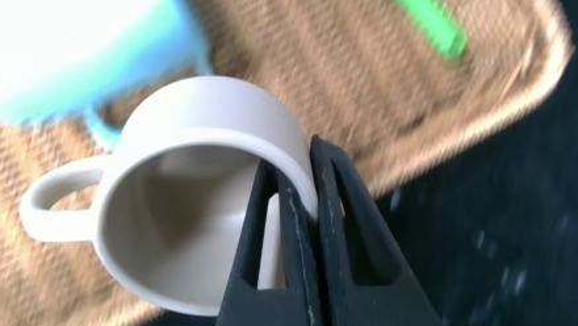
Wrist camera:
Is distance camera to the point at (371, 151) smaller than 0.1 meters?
no
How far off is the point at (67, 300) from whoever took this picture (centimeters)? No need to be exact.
24 centimeters
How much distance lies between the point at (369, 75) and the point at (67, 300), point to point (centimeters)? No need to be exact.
22 centimeters
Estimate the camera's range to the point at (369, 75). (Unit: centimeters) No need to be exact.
25 centimeters
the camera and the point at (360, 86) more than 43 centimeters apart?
no
